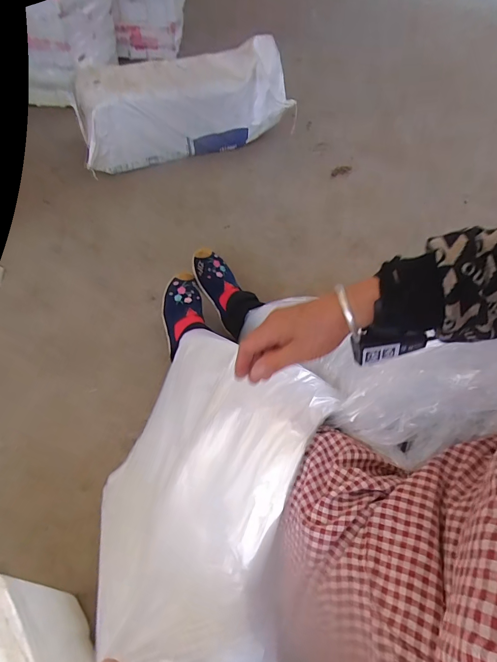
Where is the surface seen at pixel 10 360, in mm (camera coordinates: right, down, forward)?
(-531, 66, 836)

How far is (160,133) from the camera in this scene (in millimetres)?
1383

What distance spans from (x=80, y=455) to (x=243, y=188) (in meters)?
1.07

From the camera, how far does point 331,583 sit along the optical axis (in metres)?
0.34

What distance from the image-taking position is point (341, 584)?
33.6cm

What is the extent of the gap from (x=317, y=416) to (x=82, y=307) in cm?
73.7

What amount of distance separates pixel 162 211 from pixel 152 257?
204 millimetres

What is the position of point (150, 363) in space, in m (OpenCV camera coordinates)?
(-0.224, 0.074, 0.858)

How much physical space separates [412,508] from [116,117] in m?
1.42

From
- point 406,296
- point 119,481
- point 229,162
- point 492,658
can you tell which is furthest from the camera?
point 229,162

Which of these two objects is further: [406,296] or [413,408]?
[413,408]

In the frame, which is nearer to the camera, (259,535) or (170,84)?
(259,535)

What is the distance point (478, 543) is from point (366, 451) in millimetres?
214

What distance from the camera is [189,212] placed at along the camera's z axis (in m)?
1.28

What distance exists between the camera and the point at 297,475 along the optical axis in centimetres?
43.3

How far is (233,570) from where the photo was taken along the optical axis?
16.53 inches

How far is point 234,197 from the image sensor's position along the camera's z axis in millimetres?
1358

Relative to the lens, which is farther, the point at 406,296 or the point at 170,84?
the point at 170,84

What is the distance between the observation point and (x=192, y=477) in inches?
19.13

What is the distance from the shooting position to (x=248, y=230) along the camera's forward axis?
47.99 inches

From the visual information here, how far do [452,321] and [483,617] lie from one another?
0.719ft

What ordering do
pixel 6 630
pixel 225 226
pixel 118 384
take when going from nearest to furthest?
pixel 6 630 < pixel 118 384 < pixel 225 226

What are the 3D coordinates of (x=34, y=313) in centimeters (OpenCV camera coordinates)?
(-51.8, -4.4, 90.8)
